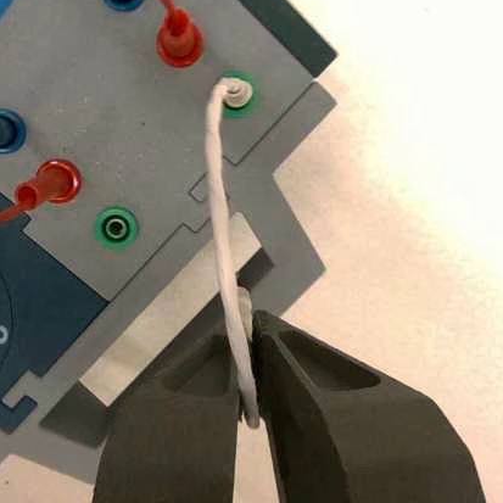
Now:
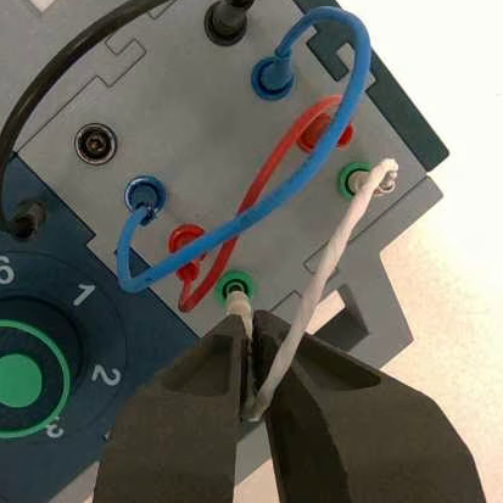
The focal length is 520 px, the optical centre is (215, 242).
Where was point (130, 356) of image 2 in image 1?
[16, 310]
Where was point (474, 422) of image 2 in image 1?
[444, 371]
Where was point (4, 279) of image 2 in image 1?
out of view
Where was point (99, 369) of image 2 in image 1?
out of view
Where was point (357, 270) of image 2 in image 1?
[250, 195]
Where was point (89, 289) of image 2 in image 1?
out of view
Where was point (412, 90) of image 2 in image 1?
[330, 15]
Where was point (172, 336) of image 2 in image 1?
[57, 285]
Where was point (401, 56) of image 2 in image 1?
out of view
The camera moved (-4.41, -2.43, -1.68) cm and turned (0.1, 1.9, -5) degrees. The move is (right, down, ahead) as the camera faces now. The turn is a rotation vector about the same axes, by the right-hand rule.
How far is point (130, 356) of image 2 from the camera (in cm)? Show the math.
Match in image 1: (16, 310)
Lens distortion: small
Corrected for the turn = (16, 310) rotated by (-0.1, -1.9, 5) degrees = (-9, 293)
Shift in x = -9 - 130 = -139 px
Pixels from centre = -9 - 215 = -224 px
Depth = (focal length · move right - pixels from centre · move ahead) / shift = (520 · (-4.41) - (-224) · (-1.68)) / (-139) = (-2293.2 - 376.32) / (-139) = -2669.52 / (-139) = 19.2 cm
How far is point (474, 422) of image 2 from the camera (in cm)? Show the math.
Match in image 1: (444, 371)
Lens distortion: small
Corrected for the turn = (444, 371) rotated by (-0.1, -1.9, 5) degrees = (412, 389)
Shift in x = 412 - 474 = -62 px
Pixels from centre = 412 - 215 = 197 px
Depth = (focal length · move right - pixels from centre · move ahead) / shift = (520 · (-4.41) - 197 · (-1.68)) / (-62) = (-2293.2 - (-330.96)) / (-62) = -1962.24 / (-62) = 31.6 cm
